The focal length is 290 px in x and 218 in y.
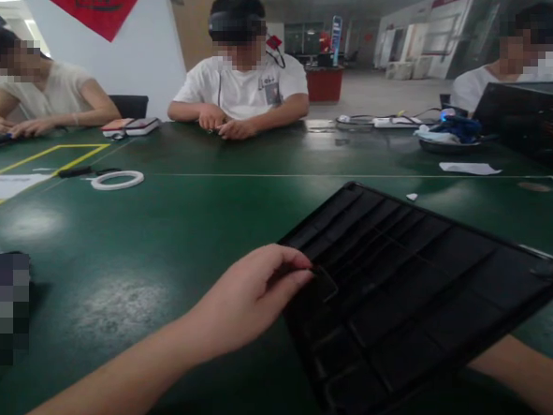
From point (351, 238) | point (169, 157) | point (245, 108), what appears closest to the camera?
point (351, 238)

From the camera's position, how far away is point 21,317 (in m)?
0.361

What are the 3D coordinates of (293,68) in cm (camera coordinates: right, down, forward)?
(7.0, -74.5, 115.0)

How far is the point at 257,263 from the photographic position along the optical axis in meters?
0.232

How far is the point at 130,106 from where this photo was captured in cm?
141.9

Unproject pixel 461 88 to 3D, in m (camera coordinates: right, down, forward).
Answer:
(0.854, -0.728, 1.357)

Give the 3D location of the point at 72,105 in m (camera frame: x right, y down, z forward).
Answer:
(-0.899, -0.598, 1.220)

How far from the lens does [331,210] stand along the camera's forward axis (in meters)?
0.331

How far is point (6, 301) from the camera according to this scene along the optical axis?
13.64 inches

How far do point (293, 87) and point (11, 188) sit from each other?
1021 millimetres

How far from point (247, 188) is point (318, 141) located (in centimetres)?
42.0

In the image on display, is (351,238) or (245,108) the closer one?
(351,238)

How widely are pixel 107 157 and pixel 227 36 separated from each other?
69.4 cm

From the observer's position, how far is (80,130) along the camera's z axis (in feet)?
4.034

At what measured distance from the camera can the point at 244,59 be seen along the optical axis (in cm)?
106.9

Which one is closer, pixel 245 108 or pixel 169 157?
pixel 169 157

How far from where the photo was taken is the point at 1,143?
3.372ft

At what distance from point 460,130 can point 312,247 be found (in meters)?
0.686

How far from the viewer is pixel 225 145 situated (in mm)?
953

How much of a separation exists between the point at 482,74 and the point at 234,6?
113.4 cm

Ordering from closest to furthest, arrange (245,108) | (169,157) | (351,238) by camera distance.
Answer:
(351,238)
(169,157)
(245,108)

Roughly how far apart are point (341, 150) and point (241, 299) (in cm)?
76.6
